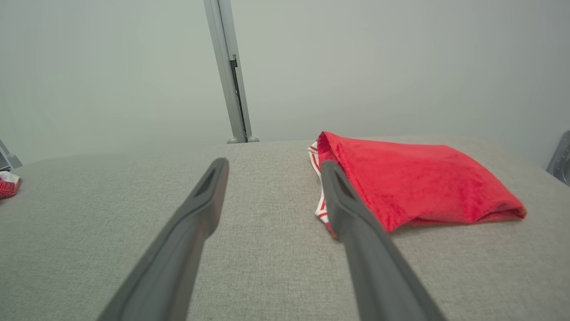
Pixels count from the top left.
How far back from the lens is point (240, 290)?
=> 212 mm
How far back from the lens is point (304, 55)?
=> 627 mm
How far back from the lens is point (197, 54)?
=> 641 mm
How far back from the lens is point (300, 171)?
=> 357 mm
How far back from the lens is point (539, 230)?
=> 238 mm
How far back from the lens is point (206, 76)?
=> 672 mm
